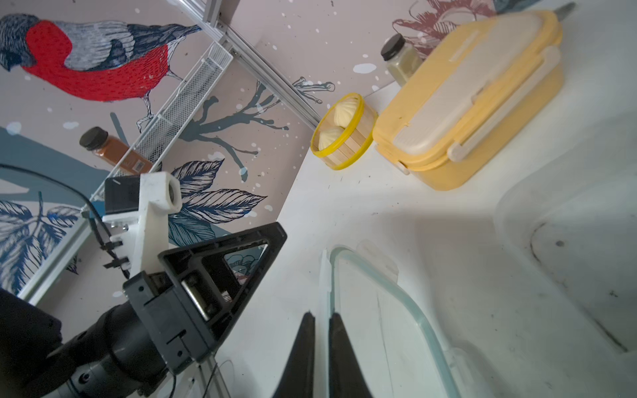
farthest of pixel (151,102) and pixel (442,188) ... pixel (151,102)
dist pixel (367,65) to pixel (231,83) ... 407 millimetres
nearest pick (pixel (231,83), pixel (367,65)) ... pixel (367,65)
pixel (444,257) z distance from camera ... 262 millimetres
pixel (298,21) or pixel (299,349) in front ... pixel (299,349)
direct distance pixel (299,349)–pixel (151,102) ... 702 millimetres
